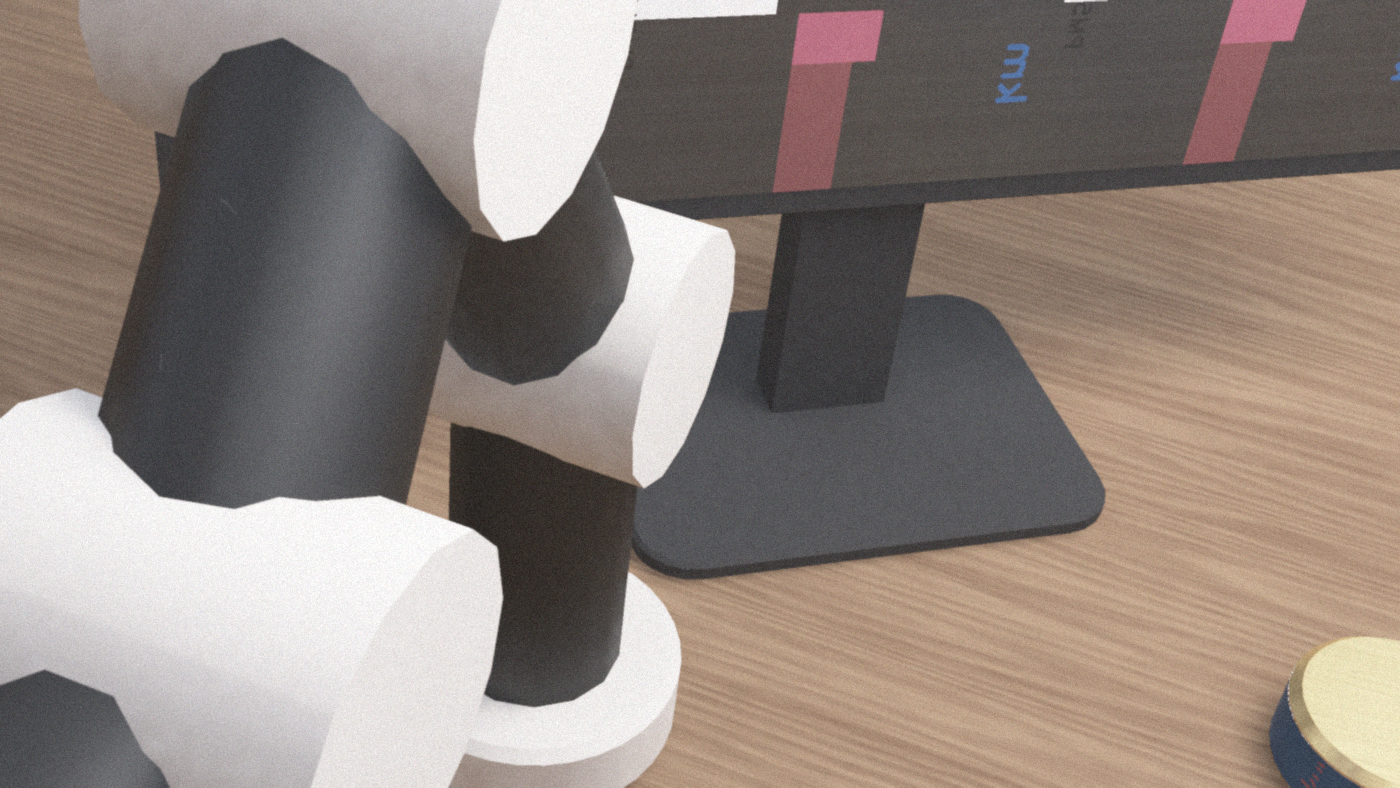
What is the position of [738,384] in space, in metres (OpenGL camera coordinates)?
(0.018, 0.004, -0.864)

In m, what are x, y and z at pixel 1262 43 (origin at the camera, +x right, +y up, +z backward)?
(0.236, 0.147, -0.776)

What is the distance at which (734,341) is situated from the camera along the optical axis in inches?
35.01

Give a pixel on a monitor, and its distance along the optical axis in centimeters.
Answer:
(853, 198), 77.0 centimeters

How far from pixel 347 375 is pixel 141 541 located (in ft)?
0.166

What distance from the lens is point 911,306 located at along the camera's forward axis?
92.6cm

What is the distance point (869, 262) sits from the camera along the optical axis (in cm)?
80.8

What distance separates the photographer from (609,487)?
0.613 meters

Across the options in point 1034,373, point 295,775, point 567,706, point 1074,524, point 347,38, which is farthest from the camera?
point 1034,373

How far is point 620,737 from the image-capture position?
66.4cm

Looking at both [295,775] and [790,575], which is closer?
[295,775]

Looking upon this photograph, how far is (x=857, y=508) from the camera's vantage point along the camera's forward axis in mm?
805

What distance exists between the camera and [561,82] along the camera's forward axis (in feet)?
1.327

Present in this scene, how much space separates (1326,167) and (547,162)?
1.732ft

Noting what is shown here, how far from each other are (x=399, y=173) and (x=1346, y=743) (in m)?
0.474

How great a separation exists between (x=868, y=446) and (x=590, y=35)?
17.71 inches

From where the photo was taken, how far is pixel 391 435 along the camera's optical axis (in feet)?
1.225

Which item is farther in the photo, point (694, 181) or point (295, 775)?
point (694, 181)
